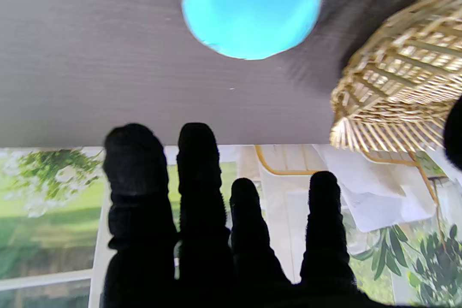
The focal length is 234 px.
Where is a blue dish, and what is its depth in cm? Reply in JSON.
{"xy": [250, 25], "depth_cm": 15.8}
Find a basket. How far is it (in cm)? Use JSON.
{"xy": [415, 81], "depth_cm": 14.7}
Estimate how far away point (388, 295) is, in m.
0.538
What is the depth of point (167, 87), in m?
0.256
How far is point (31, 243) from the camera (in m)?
0.384
